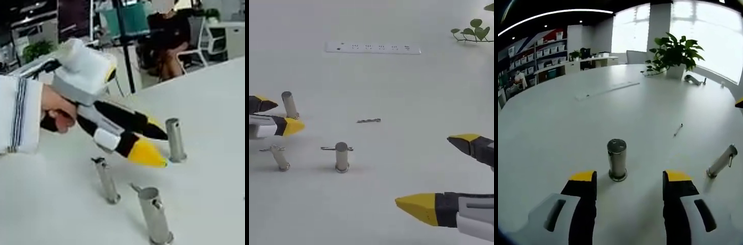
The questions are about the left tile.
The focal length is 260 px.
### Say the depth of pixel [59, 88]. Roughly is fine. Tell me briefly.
Looks like 13 inches.

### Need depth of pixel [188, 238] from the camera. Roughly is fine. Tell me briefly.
Somewhere near 10 inches.

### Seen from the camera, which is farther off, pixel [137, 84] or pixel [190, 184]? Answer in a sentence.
Pixel [137, 84] is further away.

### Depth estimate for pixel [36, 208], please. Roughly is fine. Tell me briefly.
Roughly 15 inches.

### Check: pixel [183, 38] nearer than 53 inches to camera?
no

